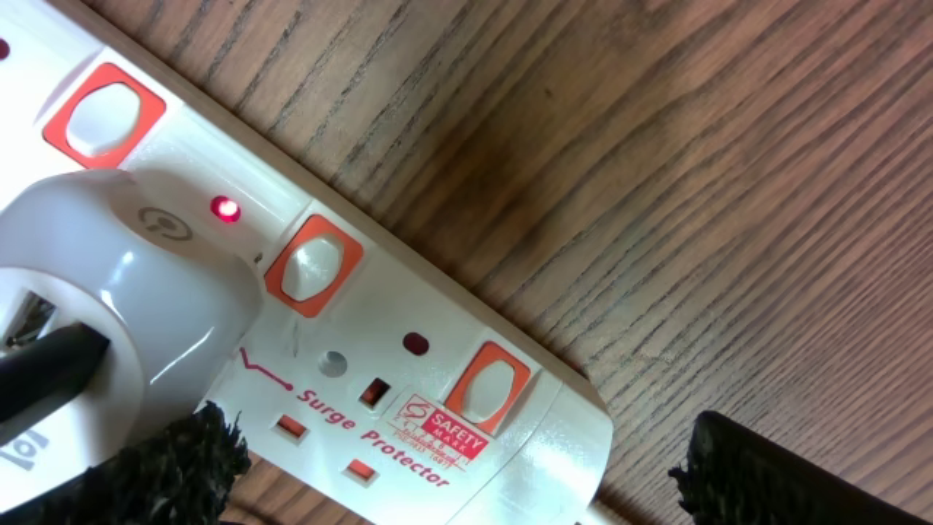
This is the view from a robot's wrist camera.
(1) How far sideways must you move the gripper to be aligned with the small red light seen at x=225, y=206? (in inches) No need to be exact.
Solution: 2 in to the left
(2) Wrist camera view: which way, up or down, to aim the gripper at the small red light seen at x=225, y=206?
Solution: up
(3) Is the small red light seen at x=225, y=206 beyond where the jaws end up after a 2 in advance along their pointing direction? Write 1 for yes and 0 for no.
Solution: 0
